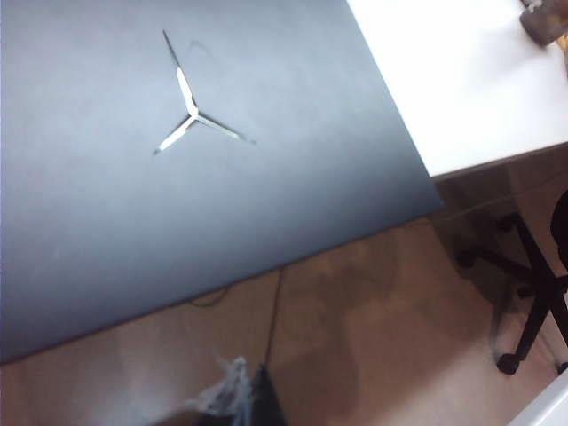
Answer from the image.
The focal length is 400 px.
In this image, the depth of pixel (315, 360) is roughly 107 cm.
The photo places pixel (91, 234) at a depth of 17 cm.
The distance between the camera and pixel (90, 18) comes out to 21 cm.
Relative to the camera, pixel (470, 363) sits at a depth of 135 cm.
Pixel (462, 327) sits 141 cm from the camera.
